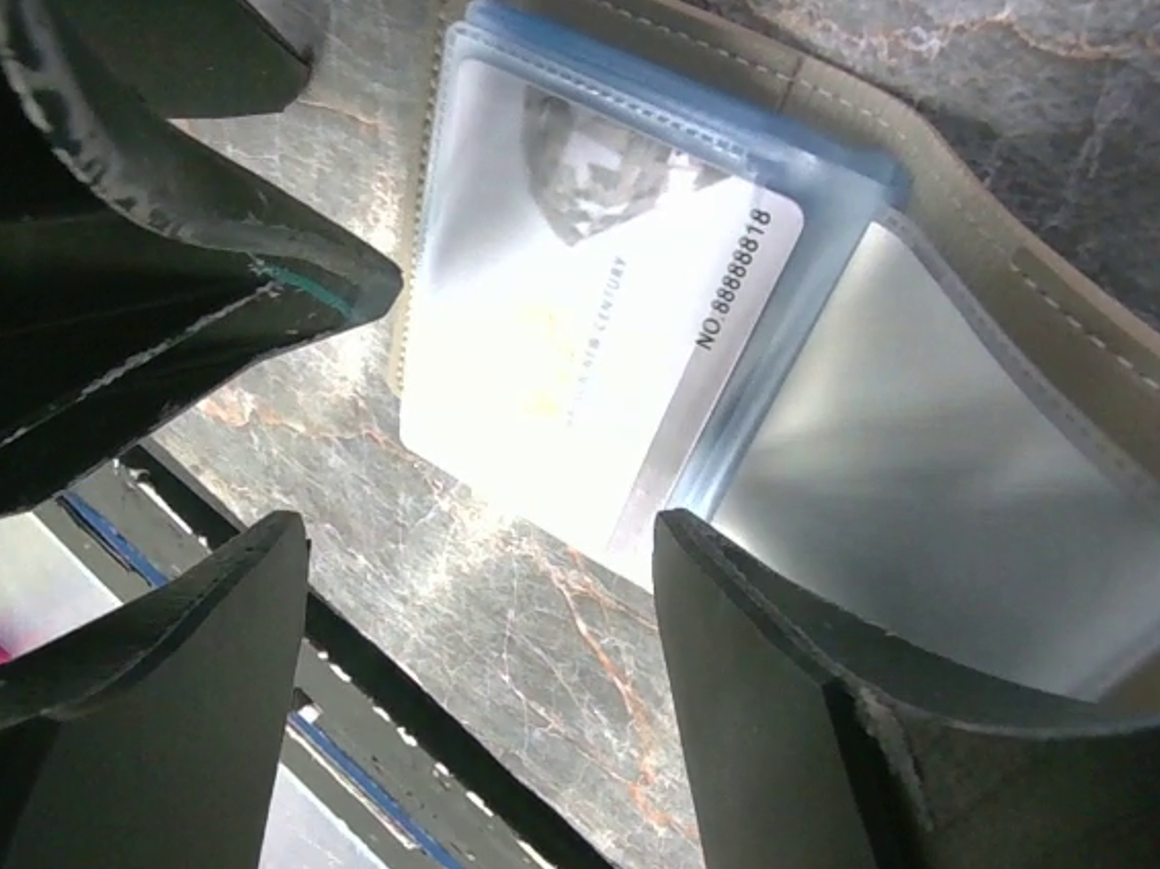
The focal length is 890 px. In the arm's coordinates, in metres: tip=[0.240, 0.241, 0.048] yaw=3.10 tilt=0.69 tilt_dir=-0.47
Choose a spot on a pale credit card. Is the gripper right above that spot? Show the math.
Pale credit card: pixel (585, 339)
Going straight down, the gripper lands at: (566, 450)
Error right in the image ≈ 0.003 m
Error up in the image ≈ 0.025 m
Image right, in the arm's axes = (cos(yaw), sin(yaw)) = (cos(3.10), sin(3.10)) = (-0.999, 0.042)
Image up, in the arm's axes = (-sin(yaw), cos(yaw)) = (-0.042, -0.999)
Move = error right * image right + error up * image up = 0.003 * (-0.999, 0.042) + 0.025 * (-0.042, -0.999) = (-0.004, -0.025) m
New position = tip + move = (0.240, 0.241) + (-0.004, -0.025) = (0.236, 0.216) m
Length of the move = sqrt((-0.004)^2 + (-0.025)^2) = 0.025 m
Lined up (within 0.02 m)? 0.025 >= 0.02, so no
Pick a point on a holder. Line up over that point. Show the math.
Holder: pixel (1099, 363)
Going straight down, the gripper lands at: (566, 450)
Error right in the image ≈ 0.073 m
Error up in the image ≈ 0.041 m
Image right, in the arm's axes = (cos(yaw), sin(yaw)) = (cos(3.10), sin(3.10)) = (-0.999, 0.042)
Image up, in the arm's axes = (-sin(yaw), cos(yaw)) = (-0.042, -0.999)
Move = error right * image right + error up * image up = 0.073 * (-0.999, 0.042) + 0.041 * (-0.042, -0.999) = (-0.075, -0.038) m
New position = tip + move = (0.240, 0.241) + (-0.075, -0.038) = (0.165, 0.203) m
Length of the move = sqrt((-0.075)^2 + (-0.038)^2) = 0.084 m
Already lined up (within 0.02 m)? 0.084 >= 0.02, so no
